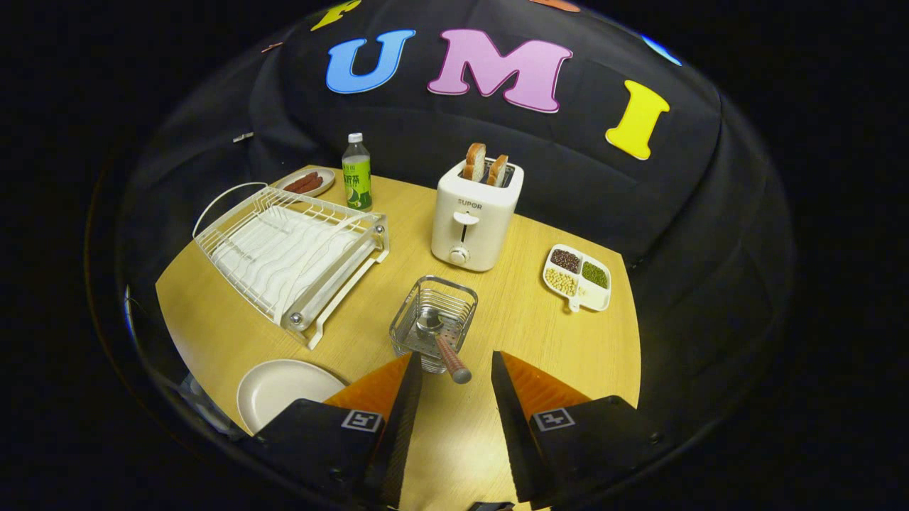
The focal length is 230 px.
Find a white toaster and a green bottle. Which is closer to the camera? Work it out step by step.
White toaster: pixel (474, 204), depth ≈ 30.3 cm
Green bottle: pixel (355, 160), depth ≈ 37.3 cm
Compare the depths: 30.3 < 37.3
Answer: white toaster
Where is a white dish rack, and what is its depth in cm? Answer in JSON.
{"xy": [292, 245], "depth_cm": 36.3}
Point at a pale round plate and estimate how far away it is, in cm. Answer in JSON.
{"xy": [282, 380], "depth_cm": 19.4}
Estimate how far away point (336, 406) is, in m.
0.067
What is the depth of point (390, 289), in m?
0.346
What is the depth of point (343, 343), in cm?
26.8
